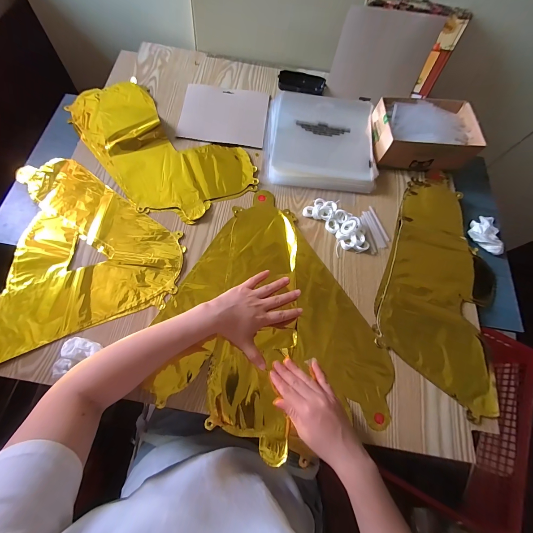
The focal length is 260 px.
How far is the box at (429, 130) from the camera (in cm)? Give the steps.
Edges: (372, 137), (485, 140)
Real span ≈ 23.5 cm
Span in pixels = √((485 - 372)² + (140 - 137)²) = 113 px
Depth = focal length × real span / span in pixels = 260 × 23.5 / 113 = 54.1 cm
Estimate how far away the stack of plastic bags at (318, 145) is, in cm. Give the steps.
Edges: (264, 142), (372, 142)
Real span ≈ 22.9 cm
Span in pixels = 372 - 264 = 108 px
Depth = focal length × real span / span in pixels = 260 × 22.9 / 108 = 55.1 cm
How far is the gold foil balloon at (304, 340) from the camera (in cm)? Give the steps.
Edges: (233, 210), (386, 425)
Real span ≈ 44.1 cm
Span in pixels = √((386 - 233)² + (425 - 210)²) = 264 px
Depth = focal length × real span / span in pixels = 260 × 44.1 / 264 = 43.4 cm
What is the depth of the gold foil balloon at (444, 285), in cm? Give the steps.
Edges: (432, 180), (473, 423)
Real span ≈ 43.7 cm
Span in pixels = √((473 - 432)² + (423 - 180)²) = 246 px
Depth = focal length × real span / span in pixels = 260 × 43.7 / 246 = 46.2 cm
